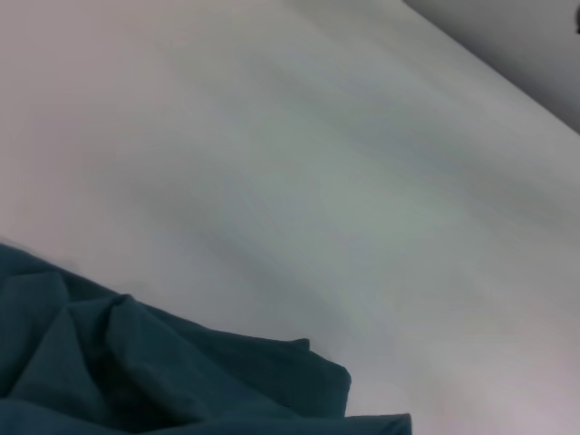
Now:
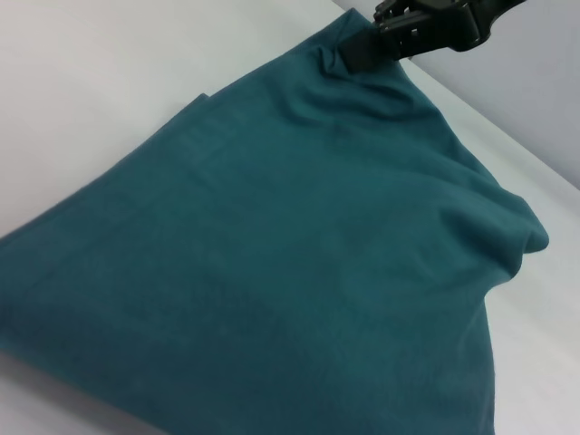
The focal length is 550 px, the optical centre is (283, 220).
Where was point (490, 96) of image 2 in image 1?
[469, 19]
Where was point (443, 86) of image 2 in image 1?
[405, 14]
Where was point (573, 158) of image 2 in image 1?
[576, 95]
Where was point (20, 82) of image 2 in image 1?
out of view
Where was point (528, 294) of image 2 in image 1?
[468, 395]
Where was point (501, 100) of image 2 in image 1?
[483, 24]
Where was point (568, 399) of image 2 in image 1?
out of view
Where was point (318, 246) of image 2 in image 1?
out of view
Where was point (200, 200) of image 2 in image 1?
out of view
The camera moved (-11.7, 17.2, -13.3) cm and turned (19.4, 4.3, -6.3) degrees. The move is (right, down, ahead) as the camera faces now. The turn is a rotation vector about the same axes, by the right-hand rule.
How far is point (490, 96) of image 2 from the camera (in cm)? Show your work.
Match in image 1: (469, 19)
Lens distortion: small
Without the rotation = (469, 19) rotated by (-19.4, -4.3, 6.3) degrees = (424, 233)
Shift in y = 233 − 96 = 137 px
Pixels from centre = 233 − 220 = 13 px
Depth = (focal length × move down − pixels from centre × move ahead) ÷ shift = (550 × 17.2 − 13 × (-13.3)) ÷ 137 = (9460 − (-172.9)) ÷ 137 = 9632.9 ÷ 137 = 70.3 cm
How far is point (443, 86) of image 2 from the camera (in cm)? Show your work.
Match in image 1: (405, 14)
Lens distortion: small
Without the rotation = (405, 14) rotated by (-19.4, -4.3, 6.3) degrees = (366, 221)
Shift in y = 221 − 86 = 135 px
Pixels from centre = 221 − 220 = 1 px
Depth = (focal length × move down − pixels from centre × move ahead) ÷ shift = (550 × 17.2 − 1 × (-13.3)) ÷ 135 = (9460 − (-13.3)) ÷ 135 = 9473.3 ÷ 135 = 70.2 cm
